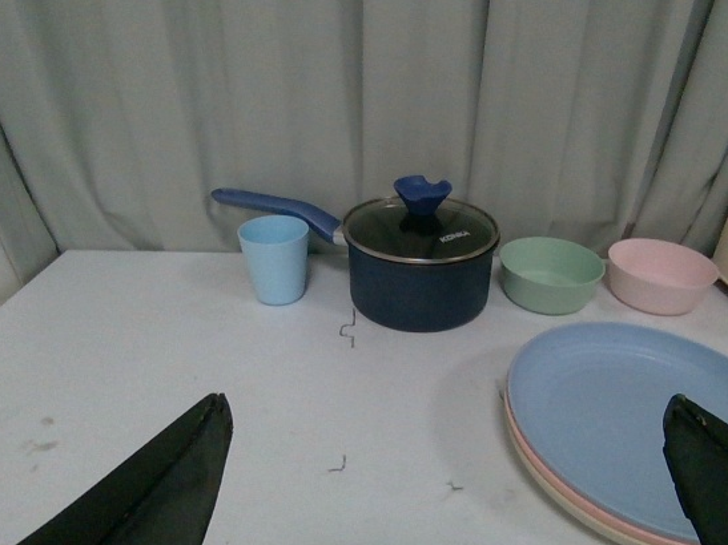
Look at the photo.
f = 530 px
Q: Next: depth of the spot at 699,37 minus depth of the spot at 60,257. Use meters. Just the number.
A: -0.172
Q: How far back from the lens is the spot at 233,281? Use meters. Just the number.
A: 0.657
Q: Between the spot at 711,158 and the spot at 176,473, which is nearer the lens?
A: spot at 176,473
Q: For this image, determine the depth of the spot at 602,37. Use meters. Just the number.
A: 0.540
